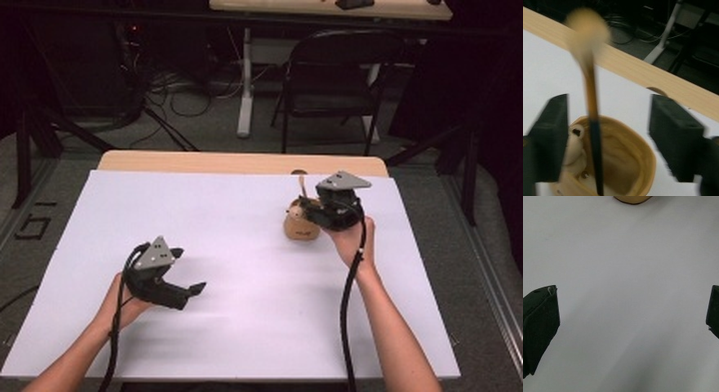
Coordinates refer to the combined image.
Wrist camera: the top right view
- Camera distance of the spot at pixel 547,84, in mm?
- The camera sees the spot at pixel 547,84 at a depth of 284 mm.
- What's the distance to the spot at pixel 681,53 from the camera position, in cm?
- The distance from the camera to the spot at pixel 681,53 is 100.9 cm.
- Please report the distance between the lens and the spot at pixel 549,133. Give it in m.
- The distance between the lens and the spot at pixel 549,133 is 0.066 m.
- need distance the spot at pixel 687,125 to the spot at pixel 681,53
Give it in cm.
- The distance of the spot at pixel 687,125 from the spot at pixel 681,53 is about 99.8 cm.
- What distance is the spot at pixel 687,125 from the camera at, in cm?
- From the lens, the spot at pixel 687,125 is about 7.4 cm away.
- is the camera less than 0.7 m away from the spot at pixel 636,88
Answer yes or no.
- Yes.
